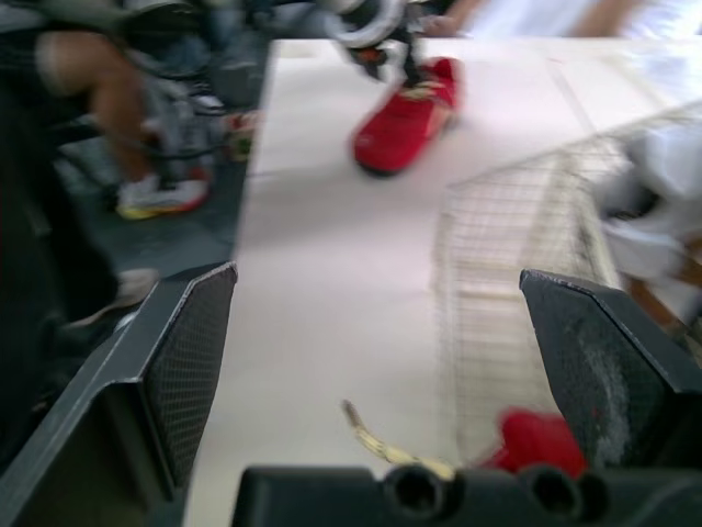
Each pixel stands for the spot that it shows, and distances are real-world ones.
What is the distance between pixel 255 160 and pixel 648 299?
14.69 inches

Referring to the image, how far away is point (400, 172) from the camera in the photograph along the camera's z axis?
0.428 m

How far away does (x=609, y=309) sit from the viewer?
72 millimetres

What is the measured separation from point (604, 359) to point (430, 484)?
4.2cm

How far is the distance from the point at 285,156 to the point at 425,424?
0.312m

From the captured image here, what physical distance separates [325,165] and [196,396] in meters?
0.390

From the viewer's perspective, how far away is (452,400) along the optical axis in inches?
10.90

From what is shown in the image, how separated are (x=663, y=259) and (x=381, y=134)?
27.9cm

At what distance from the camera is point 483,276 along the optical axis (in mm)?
341

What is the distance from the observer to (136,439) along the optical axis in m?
0.063

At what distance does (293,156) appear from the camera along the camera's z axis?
0.457m

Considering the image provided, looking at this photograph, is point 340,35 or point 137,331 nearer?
point 137,331

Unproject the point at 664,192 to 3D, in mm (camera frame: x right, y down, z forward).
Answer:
(135, -32, 182)

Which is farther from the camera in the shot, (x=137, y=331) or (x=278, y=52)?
(x=278, y=52)

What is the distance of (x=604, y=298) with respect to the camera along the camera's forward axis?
0.075 metres

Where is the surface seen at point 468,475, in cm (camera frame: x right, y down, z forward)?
(1.3, 2.4, 4.8)

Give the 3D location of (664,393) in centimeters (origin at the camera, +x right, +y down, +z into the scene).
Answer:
(4.4, 1.8, 5.9)

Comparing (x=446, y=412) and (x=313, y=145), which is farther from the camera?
(x=313, y=145)

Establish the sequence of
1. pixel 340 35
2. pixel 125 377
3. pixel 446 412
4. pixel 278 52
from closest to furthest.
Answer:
pixel 125 377 < pixel 446 412 < pixel 340 35 < pixel 278 52

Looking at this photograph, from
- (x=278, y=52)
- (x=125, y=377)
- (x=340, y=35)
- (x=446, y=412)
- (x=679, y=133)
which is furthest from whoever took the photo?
(x=278, y=52)

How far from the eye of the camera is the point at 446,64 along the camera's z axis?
461 mm

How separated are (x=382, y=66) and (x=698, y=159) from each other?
31.6 cm

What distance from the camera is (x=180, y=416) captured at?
0.069 m
